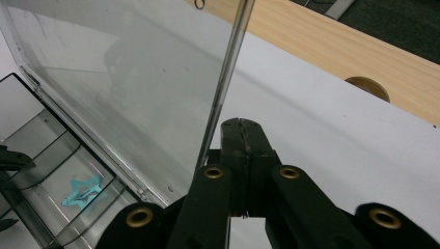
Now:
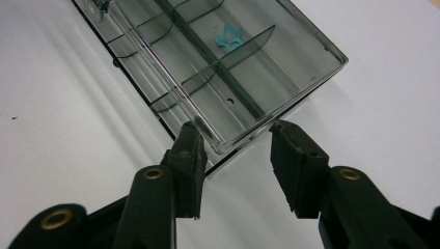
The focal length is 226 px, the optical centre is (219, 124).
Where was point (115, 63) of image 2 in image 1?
out of view
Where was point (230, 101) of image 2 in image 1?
out of view
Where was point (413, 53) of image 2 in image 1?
[310, 141]
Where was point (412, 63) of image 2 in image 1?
[310, 156]
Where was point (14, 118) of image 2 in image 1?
out of view
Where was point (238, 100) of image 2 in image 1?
out of view
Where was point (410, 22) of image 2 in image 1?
[301, 101]
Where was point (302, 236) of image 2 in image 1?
out of view
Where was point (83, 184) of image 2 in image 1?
out of view
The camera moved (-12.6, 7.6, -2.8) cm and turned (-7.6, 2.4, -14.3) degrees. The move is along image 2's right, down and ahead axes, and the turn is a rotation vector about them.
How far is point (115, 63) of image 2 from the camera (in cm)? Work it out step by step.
In image 1: out of view, so can't triangulate
Depth ≈ 18.7 cm
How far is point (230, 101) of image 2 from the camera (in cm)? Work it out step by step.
In image 1: out of view, so can't triangulate
Depth ≈ 18.6 cm
